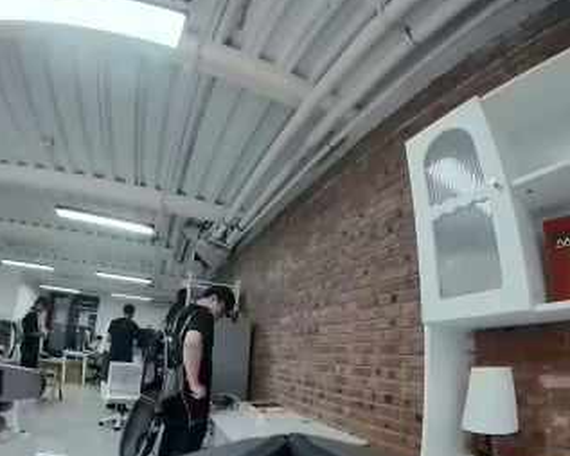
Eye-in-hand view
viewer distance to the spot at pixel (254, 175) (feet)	8
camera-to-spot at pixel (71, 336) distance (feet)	12
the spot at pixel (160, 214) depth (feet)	11
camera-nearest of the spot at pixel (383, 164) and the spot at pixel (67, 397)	spot at pixel (383, 164)
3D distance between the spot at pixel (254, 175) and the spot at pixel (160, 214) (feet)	5
